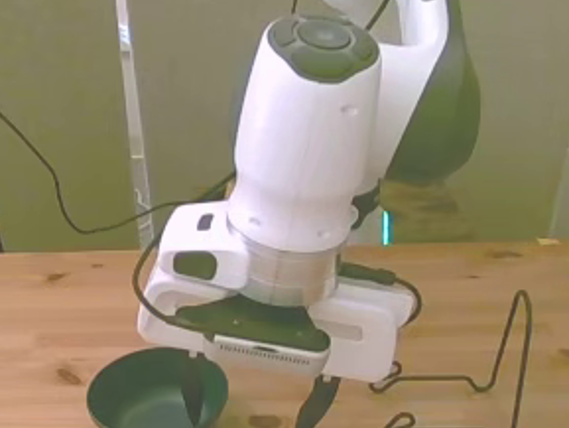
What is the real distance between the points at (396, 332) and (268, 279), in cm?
11.2
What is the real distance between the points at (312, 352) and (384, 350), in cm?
5.4
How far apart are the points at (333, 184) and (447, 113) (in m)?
0.112
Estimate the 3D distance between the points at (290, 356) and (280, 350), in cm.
0.9
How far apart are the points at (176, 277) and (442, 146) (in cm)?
20.6
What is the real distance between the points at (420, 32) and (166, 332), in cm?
29.7
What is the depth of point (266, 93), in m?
0.461
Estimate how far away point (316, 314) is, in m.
0.571
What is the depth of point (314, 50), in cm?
44.8
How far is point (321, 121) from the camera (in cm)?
45.5
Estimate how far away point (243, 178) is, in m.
0.505
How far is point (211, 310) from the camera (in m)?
0.579
